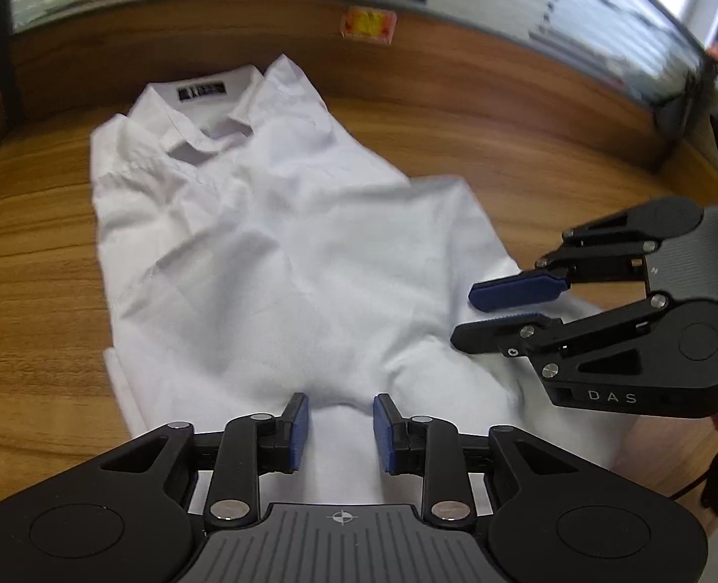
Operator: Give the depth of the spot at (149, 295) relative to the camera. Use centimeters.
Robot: The spot at (149, 295) sits about 15.2 cm away.
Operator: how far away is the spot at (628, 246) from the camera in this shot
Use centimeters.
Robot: Looks like 14.9 cm.
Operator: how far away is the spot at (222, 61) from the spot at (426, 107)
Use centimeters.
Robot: I get 26.3 cm.
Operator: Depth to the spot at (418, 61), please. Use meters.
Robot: 0.393 m, roughly.
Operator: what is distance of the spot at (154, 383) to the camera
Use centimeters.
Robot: The camera is 14.0 cm from the spot at (154, 383).
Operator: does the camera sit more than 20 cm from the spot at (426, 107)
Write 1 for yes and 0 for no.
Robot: 1
